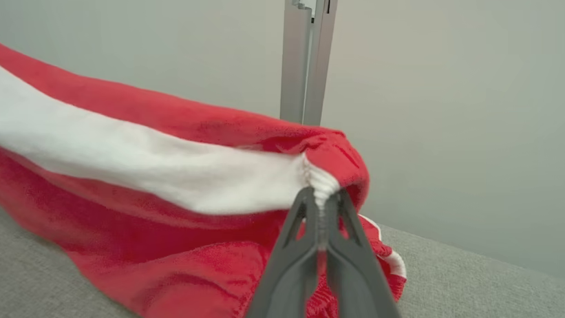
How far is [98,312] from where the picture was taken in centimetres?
19.0

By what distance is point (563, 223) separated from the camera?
1.502 feet

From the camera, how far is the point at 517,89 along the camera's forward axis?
0.410 meters

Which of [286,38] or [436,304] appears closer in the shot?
[436,304]

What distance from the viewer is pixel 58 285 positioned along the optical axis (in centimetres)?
20.4

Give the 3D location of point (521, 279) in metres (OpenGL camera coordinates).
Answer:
(0.179, -0.091, -0.236)

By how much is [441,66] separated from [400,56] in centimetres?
5.6

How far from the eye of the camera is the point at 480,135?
1.489 feet

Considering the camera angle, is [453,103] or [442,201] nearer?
[453,103]

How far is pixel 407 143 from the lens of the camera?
1.657 ft

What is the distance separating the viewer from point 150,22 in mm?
593

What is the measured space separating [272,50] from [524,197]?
1.433 feet

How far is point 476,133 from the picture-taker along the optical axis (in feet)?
1.495

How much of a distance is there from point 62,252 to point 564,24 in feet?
1.738

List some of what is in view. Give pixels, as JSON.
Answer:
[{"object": "garment", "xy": [159, 266]}]

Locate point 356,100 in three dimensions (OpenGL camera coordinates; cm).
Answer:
(11.3, 8.8, -50.7)

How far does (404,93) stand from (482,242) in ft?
0.923

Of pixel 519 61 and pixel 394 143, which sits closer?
pixel 519 61
